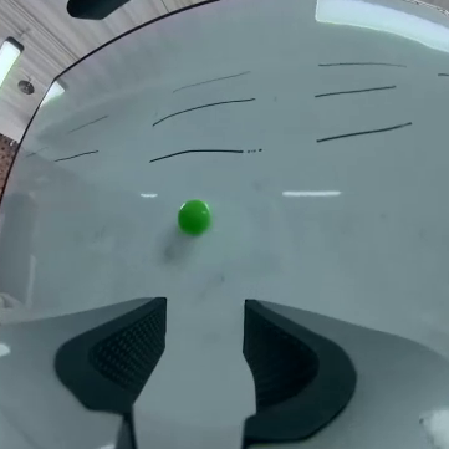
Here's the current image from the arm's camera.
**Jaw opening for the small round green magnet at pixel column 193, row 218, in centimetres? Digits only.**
2.5

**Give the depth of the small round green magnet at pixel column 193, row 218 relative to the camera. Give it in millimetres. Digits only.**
140

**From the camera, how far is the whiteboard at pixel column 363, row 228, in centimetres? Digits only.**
10.6

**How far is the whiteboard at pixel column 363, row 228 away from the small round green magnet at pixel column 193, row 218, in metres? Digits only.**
0.123

